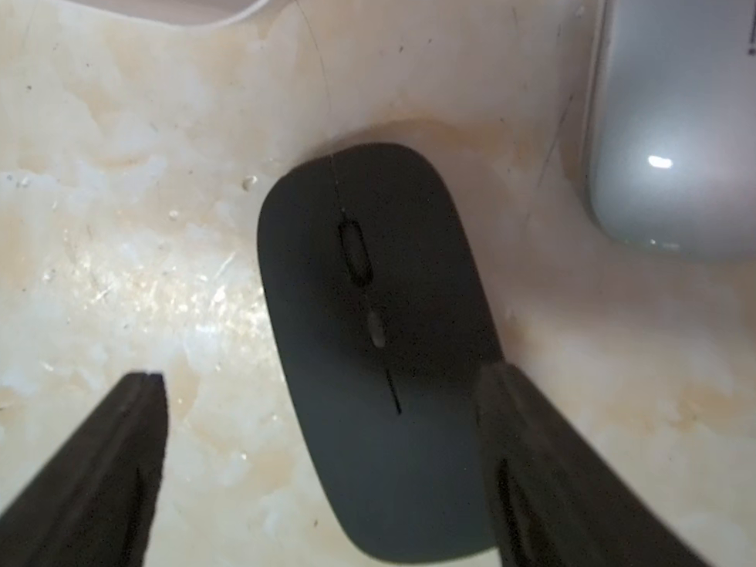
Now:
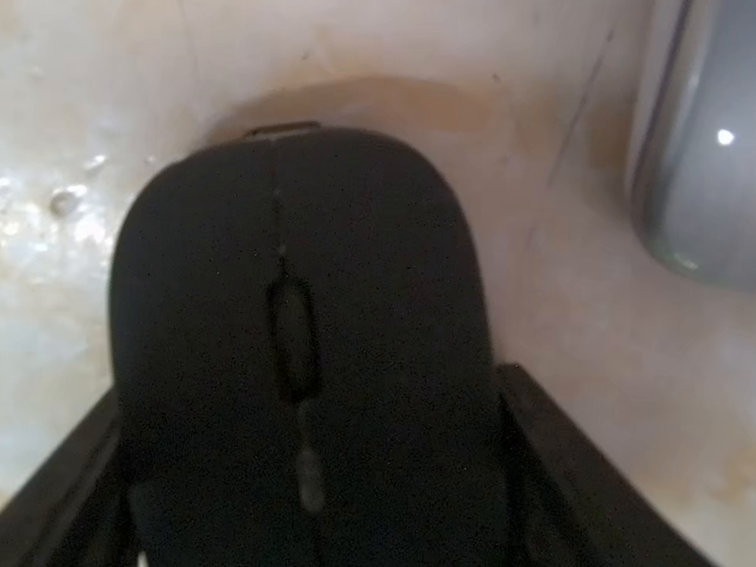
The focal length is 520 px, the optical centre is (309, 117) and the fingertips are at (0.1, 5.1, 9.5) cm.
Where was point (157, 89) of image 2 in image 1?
[306, 120]
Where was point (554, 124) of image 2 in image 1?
[539, 149]
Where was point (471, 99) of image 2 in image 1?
[487, 132]
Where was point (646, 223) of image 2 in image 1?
[590, 206]
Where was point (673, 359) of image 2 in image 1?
[631, 312]
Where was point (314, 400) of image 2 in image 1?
[369, 285]
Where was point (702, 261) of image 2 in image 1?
[629, 237]
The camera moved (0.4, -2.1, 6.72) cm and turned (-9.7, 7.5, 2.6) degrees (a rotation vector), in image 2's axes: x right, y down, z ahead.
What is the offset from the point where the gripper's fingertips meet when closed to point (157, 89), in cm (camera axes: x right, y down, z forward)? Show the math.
In image 1: (306, 120)
Lens distortion: small
With the camera's turn undone = (306, 120) rotated by (9.7, -7.5, -2.6) degrees = (235, 32)
Disparity in x = 235 - 157 = 78 px
Pixels from centre = 235 - 309 = -74 px
Depth = (focal length * move right - pixels from centre * move ahead) / disparity = (520 * 0.4 - (-74) * 6.72) / 78 = (208 - (-497.28)) / 78 = 705.28 / 78 = 9.0 cm
Right of the camera = (x - centre x) * depth / focal length = (157 - 309) * 9.0 / 520 = -2.6 cm
Down from the camera = (y - centre y) * depth / focal length = (89 - 117) * 9.0 / 520 = -0.5 cm
From the fingertips = (right, down, depth) - fingertips = (-2.6, -0.5, 9.0) - (0.1, 5.1, 9.5) = (-2.7, -5.6, -0.5) cm
Between the fingers? no
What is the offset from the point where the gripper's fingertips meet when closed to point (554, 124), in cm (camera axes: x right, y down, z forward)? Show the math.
In image 1: (539, 149)
Lens distortion: small
With the camera's turn undone = (539, 149) rotated by (9.7, -7.5, -2.6) degrees = (462, 53)
Disparity in x = 462 - 554 = -92 px
Pixels from centre = 462 - 309 = 153 px
Depth = (focal length * move right - pixels from centre * move ahead) / disparity = (520 * 0.4 - 153 * 6.72) / (-92) = (208 - 1028.16) / (-92) = -820.16 / (-92) = 8.9 cm
Right of the camera = (x - centre x) * depth / focal length = (554 - 309) * 8.9 / 520 = 4.2 cm
Down from the camera = (y - centre y) * depth / focal length = (124 - 117) * 8.9 / 520 = 0.1 cm
From the fingertips = (right, down, depth) - fingertips = (4.2, 0.1, 8.9) - (0.1, 5.1, 9.5) = (4.1, -5.0, -0.6) cm
Between the fingers? no
